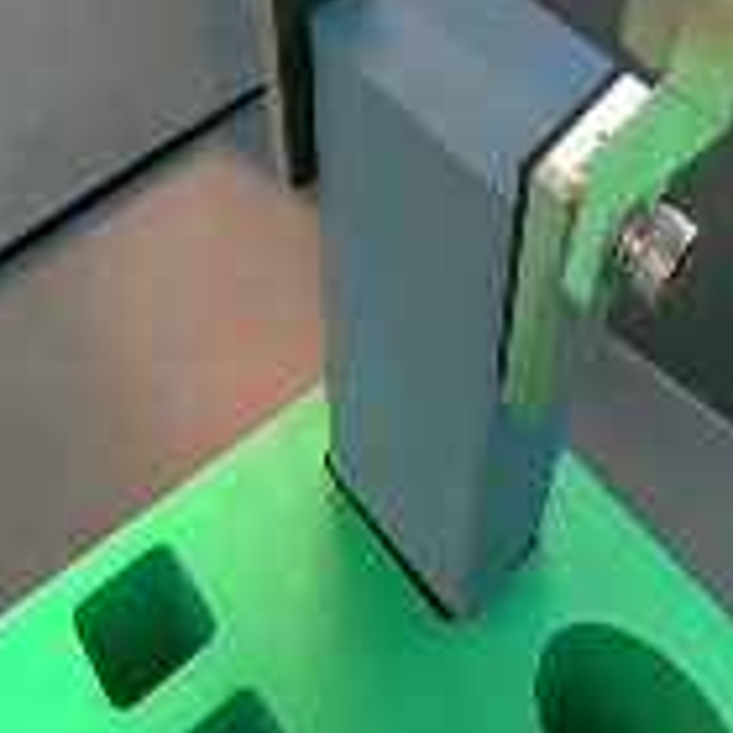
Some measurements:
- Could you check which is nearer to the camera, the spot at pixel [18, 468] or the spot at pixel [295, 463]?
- The spot at pixel [295, 463].
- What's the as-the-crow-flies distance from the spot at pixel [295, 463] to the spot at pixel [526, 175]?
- 119 mm.
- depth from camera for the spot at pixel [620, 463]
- 287 mm.
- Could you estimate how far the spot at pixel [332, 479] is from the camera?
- 218 mm.
